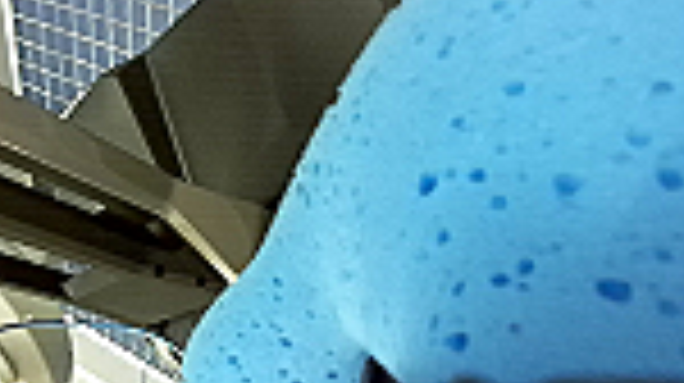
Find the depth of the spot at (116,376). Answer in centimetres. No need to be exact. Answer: 113cm
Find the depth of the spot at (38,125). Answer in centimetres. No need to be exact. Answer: 23cm
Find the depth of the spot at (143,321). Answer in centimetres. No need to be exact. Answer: 35cm
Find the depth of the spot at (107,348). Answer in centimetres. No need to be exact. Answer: 112cm
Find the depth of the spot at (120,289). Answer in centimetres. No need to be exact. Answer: 29cm
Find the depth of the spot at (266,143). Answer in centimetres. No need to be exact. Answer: 42cm
